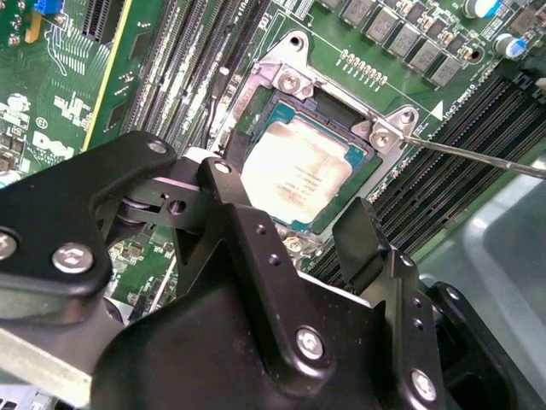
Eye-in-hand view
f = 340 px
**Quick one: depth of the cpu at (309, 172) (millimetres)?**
Roughly 154 millimeters

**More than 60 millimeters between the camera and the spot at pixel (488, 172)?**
Yes

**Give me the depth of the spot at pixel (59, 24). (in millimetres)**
Roughly 132 millimeters

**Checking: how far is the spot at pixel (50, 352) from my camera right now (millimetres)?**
Roughly 56 millimeters

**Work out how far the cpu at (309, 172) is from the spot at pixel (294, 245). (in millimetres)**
Roughly 47 millimeters

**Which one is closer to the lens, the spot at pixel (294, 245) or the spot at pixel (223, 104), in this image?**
The spot at pixel (223, 104)

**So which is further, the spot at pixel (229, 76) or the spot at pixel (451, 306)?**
The spot at pixel (229, 76)

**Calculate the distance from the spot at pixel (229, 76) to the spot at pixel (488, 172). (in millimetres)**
Roughly 124 millimeters

